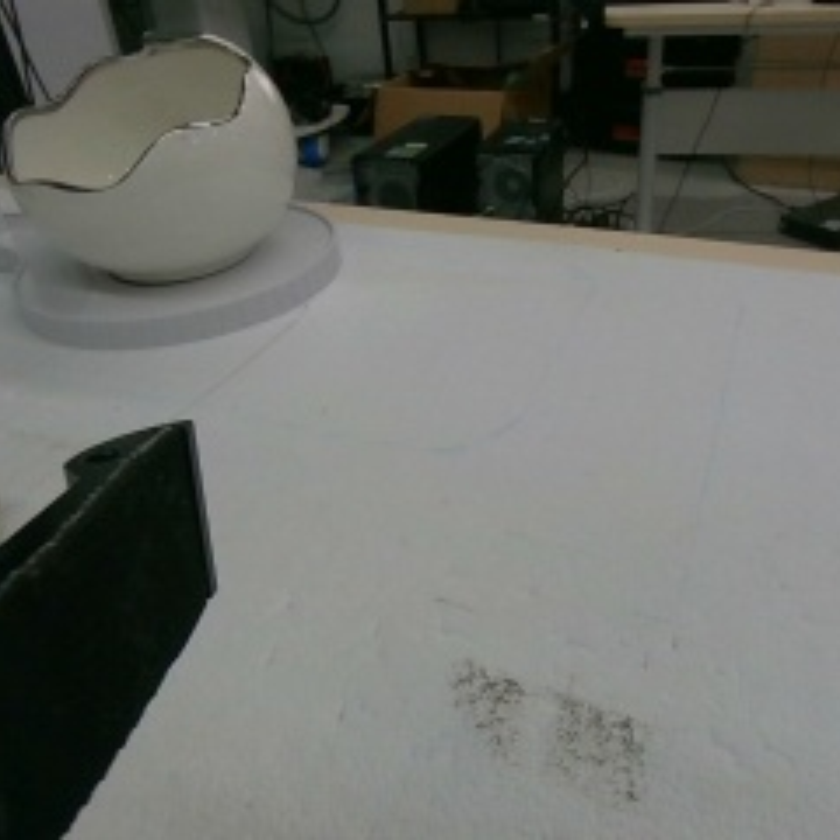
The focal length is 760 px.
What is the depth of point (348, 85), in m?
3.208
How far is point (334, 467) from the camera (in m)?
0.270
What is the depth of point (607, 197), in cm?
238.9
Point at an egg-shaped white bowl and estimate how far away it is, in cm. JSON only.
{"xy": [148, 166], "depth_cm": 32.2}
